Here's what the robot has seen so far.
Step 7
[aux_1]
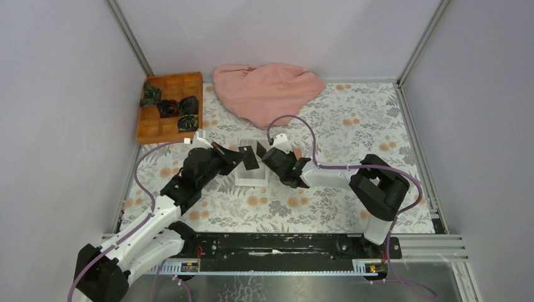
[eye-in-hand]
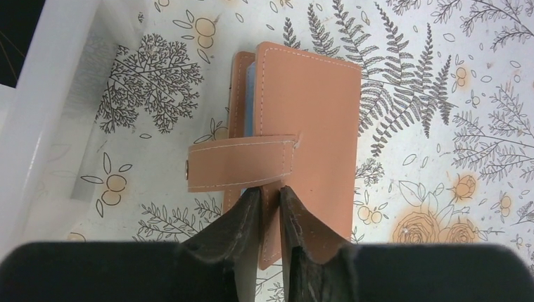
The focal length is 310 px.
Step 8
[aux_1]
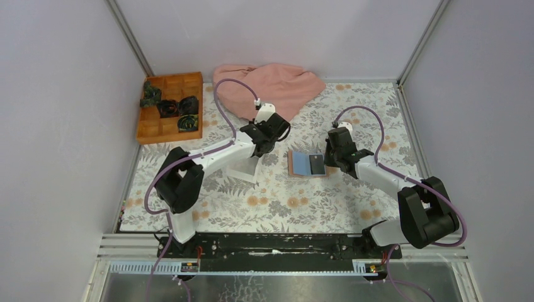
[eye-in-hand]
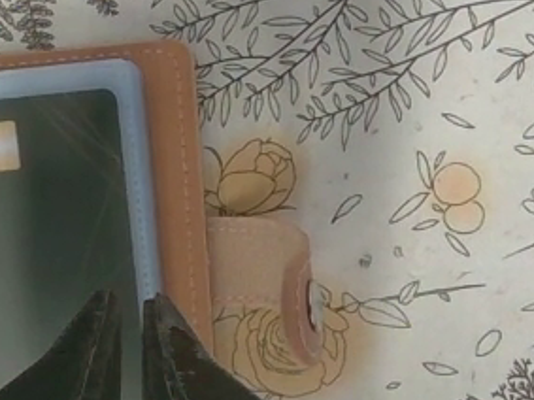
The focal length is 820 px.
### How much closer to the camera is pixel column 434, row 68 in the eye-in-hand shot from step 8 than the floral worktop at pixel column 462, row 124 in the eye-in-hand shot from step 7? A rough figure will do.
0.03 meters

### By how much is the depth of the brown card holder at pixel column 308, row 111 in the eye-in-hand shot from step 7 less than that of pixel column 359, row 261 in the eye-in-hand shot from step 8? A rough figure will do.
0.05 meters

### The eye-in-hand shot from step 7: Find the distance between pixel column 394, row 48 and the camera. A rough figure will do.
0.20 meters

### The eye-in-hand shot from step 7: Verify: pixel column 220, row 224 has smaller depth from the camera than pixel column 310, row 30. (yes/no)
yes

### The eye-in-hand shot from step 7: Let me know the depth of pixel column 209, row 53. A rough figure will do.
0.17 meters

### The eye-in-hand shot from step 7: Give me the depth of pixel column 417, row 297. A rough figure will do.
0.03 meters

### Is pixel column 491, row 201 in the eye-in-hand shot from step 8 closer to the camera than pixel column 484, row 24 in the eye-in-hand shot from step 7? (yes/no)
yes

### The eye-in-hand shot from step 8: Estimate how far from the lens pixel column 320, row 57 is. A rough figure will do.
0.19 meters

